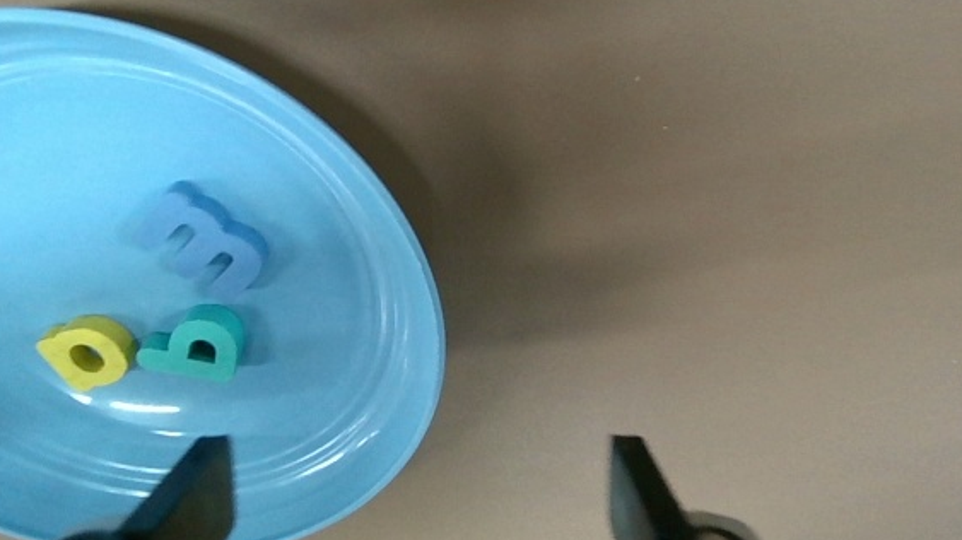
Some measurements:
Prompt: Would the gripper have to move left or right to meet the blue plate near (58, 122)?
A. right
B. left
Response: B.

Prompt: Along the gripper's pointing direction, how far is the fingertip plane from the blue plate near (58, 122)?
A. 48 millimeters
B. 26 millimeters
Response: B.

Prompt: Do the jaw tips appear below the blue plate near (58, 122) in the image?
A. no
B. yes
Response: B.

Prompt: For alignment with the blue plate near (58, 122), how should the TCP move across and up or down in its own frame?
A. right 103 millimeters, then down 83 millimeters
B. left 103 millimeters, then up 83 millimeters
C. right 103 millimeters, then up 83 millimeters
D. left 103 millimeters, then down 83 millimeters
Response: B.

